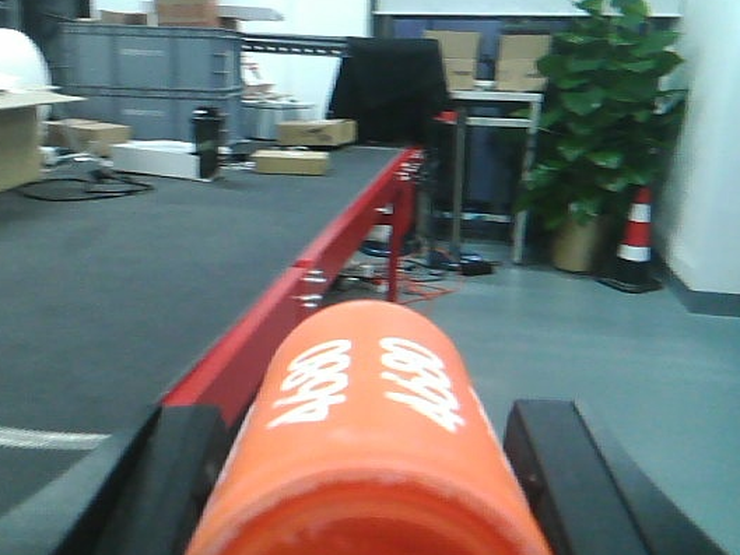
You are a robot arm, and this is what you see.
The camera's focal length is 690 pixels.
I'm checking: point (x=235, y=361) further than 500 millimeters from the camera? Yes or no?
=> Yes.
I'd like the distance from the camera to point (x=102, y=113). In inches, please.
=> 96.4 inches or so.
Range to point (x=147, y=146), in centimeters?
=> About 210.1 centimeters.
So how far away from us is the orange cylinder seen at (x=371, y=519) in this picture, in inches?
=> I'd estimate 3.4 inches.
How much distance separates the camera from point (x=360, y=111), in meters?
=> Looks like 2.824 meters.
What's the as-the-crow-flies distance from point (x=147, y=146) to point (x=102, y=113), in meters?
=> 0.479 meters
